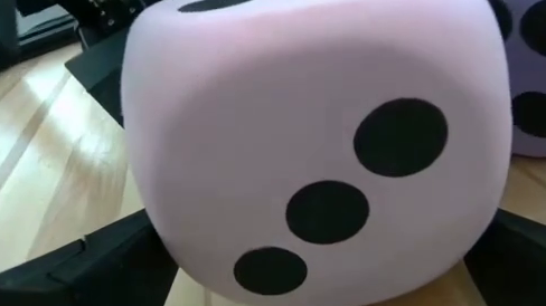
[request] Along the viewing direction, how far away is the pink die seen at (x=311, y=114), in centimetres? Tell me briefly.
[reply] It's 6 cm away.
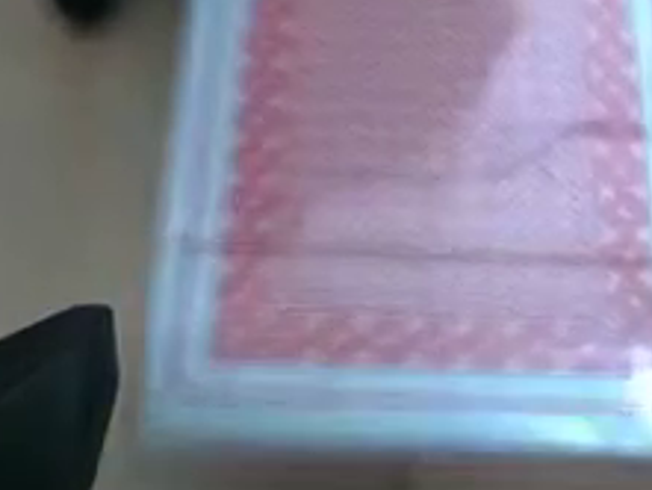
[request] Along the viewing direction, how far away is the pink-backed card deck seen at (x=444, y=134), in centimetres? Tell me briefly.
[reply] It's 12 cm away.
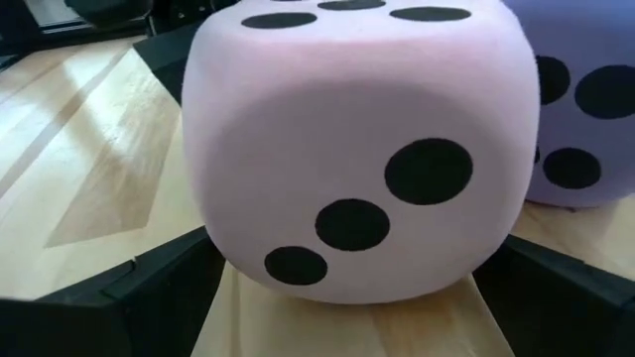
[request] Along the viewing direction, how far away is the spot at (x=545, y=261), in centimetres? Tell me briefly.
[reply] It's 8 cm away.
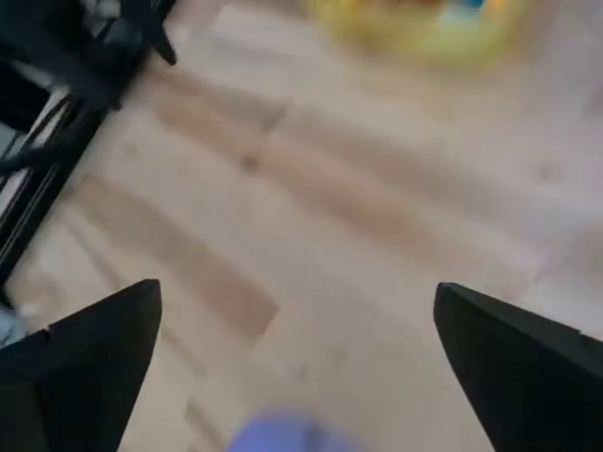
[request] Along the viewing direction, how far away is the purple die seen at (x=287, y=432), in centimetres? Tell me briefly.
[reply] It's 32 cm away.
